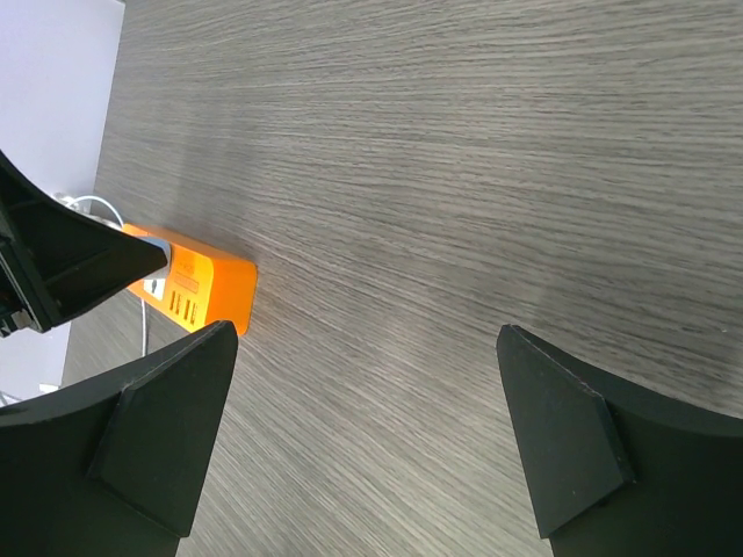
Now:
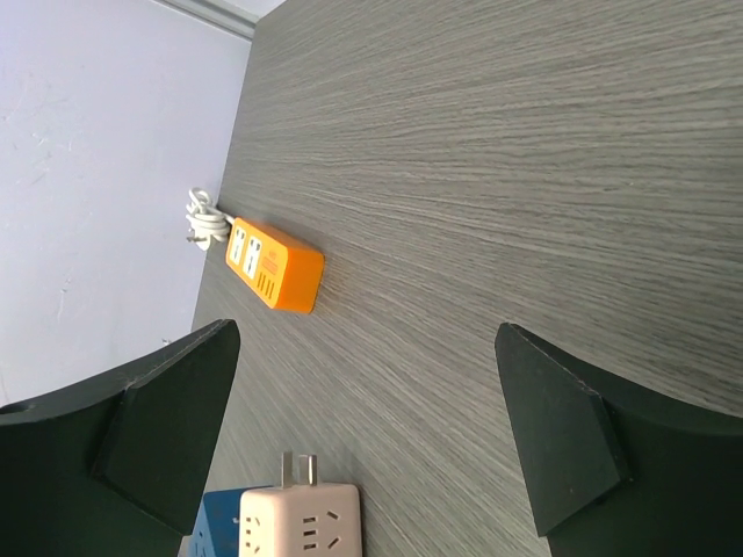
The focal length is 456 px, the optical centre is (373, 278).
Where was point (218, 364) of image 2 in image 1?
on the gripper
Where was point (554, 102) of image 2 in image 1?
[602, 196]
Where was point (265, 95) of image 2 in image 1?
[152, 83]
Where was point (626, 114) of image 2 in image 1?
[714, 237]
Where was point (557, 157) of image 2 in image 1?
[610, 269]
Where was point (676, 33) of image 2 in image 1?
out of view
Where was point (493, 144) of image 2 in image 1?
[511, 230]
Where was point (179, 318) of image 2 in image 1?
[46, 348]
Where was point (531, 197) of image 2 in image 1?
[572, 313]
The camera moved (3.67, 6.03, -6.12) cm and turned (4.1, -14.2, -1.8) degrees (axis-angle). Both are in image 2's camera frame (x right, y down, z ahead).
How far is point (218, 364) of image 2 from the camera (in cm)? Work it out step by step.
Same point in image 1: it moves with the camera, so can't triangulate
Estimated depth ≈ 13.1 cm
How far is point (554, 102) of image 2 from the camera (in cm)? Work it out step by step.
Same point in image 1: (602, 196)
Lens distortion: small
Corrected for the turn = (602, 196) rotated by (-4.1, 14.2, 1.8) degrees = (766, 228)
Shift in x = 766 - 554 = 212 px
Pixels from centre = 766 - 373 = 393 px
Depth = (focal length × move right - pixels from centre × move ahead) / shift = (456 × 3.67 - 393 × (-6.12)) / 212 = (1673.52 - (-2405.16)) / 212 = 4078.68 / 212 = 19.2 cm
